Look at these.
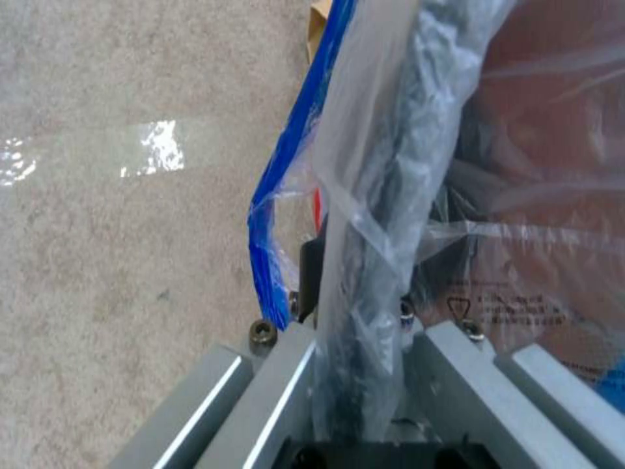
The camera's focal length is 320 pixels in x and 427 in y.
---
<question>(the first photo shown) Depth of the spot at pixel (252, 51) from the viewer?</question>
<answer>38.3 cm</answer>
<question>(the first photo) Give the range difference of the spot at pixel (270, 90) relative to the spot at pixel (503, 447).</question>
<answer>32.8 cm</answer>
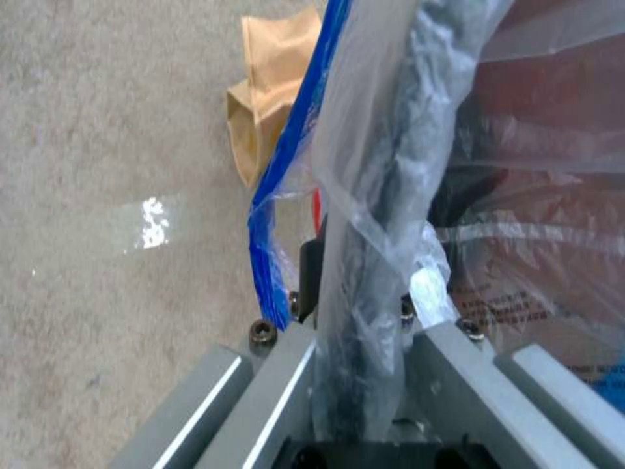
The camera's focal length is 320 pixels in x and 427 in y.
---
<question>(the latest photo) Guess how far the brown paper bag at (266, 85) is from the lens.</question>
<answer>30.0 cm</answer>
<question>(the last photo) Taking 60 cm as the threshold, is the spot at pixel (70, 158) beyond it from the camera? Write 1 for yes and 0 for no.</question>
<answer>0</answer>
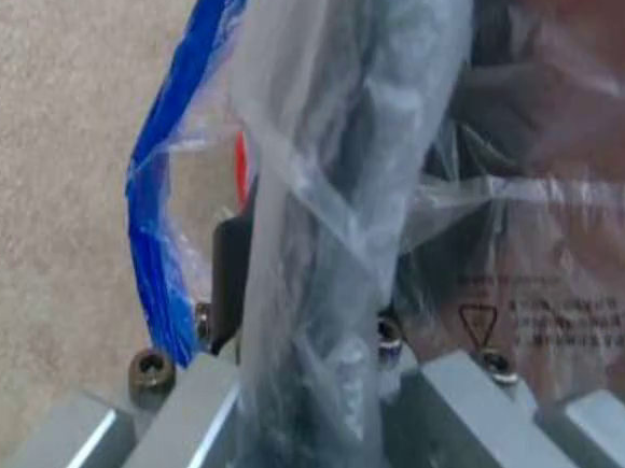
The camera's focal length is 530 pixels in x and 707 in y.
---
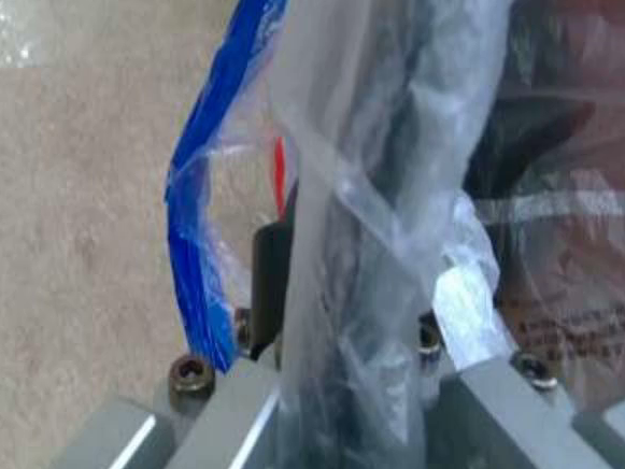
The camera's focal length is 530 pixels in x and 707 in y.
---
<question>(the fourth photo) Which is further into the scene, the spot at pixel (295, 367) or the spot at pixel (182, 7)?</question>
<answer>the spot at pixel (182, 7)</answer>
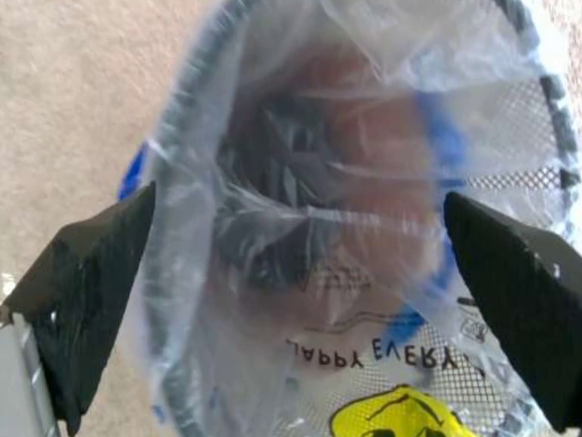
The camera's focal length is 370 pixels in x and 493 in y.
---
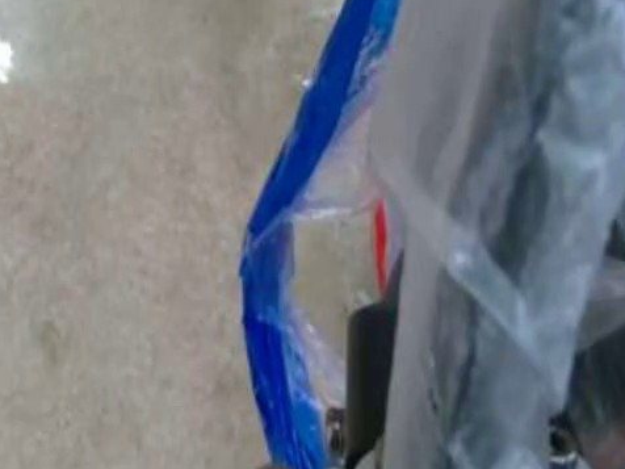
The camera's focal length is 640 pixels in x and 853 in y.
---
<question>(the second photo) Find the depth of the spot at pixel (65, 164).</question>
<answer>37.1 cm</answer>
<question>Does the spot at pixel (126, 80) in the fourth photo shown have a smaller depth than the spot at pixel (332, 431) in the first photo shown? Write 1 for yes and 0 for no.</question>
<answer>0</answer>
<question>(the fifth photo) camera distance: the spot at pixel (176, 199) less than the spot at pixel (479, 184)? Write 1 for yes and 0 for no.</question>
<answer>1</answer>
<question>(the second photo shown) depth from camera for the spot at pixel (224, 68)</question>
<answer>41.0 cm</answer>
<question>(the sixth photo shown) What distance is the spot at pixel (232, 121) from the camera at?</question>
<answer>38.6 cm</answer>
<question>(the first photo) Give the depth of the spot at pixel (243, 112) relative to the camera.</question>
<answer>38.6 cm</answer>
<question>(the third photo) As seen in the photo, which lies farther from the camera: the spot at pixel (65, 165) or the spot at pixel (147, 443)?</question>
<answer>the spot at pixel (65, 165)</answer>
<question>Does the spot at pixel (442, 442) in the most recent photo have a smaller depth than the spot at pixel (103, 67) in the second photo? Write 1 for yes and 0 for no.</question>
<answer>1</answer>
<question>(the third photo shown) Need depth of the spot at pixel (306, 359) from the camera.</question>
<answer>7.9 cm</answer>
